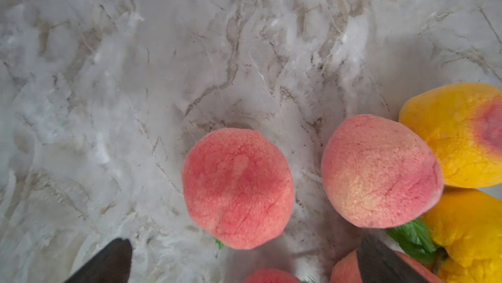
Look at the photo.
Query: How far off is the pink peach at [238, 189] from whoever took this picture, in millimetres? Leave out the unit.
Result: 127
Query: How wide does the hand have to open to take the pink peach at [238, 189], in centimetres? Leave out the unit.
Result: 6.2
